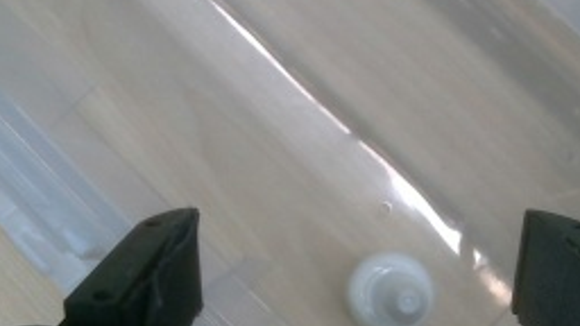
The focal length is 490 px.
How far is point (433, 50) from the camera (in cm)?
24.3
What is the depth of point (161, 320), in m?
0.08
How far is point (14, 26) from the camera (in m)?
0.24
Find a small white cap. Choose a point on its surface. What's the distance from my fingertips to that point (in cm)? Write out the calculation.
Where the fingertips would meet: pixel (350, 234), depth ≈ 11.2 cm
Small white cap: pixel (390, 297), depth ≈ 22.9 cm
Ahead = object depth - fingertip depth = 22.9 - 11.2 = 11.7 cm
Right of the fingertips ≈ 2.8 cm
Down from the fingertips ≈ 3.6 cm
Straight-line distance = √(ahead² + right² + down²) = √(11.7² + 2.8² + 3.6²) = 12.6 cm
